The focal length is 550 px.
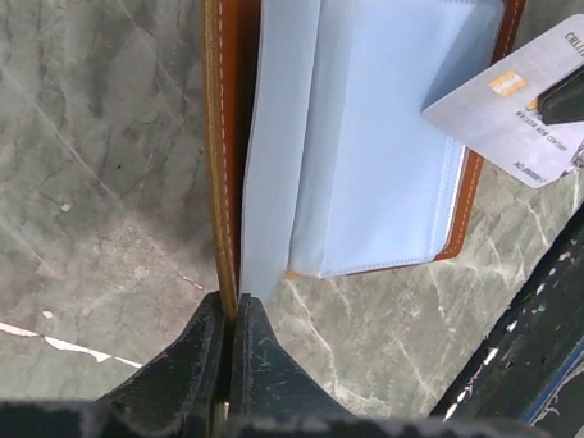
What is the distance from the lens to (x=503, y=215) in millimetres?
247

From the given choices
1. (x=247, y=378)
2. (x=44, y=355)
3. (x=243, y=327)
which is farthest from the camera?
(x=44, y=355)

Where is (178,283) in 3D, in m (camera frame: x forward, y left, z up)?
(0.187, 0.039, -0.022)

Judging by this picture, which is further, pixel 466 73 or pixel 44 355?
pixel 466 73

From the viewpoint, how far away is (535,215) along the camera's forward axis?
10.08 inches

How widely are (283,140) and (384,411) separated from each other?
15.6 centimetres

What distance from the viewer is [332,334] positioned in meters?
0.228

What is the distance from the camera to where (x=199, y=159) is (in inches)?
6.89

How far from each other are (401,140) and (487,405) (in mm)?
175

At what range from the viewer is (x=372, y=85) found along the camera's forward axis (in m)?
0.178

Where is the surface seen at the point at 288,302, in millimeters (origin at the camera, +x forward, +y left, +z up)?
(212, 2, -32)

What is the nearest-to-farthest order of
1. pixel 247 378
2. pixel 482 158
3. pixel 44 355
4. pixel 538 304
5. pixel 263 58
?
pixel 247 378, pixel 263 58, pixel 44 355, pixel 482 158, pixel 538 304

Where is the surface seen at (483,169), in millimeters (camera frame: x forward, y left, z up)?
(231, -78, 20)

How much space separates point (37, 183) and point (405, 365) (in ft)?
0.588

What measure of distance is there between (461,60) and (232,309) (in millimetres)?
123

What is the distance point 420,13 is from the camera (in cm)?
17.8

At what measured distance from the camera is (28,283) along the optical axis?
16.4 centimetres

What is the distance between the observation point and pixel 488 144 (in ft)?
0.676

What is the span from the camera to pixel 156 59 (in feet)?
0.518

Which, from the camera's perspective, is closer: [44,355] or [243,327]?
[243,327]

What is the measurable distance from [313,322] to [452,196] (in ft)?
0.241

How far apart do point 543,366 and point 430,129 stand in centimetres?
17.6

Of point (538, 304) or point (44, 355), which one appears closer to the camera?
point (44, 355)
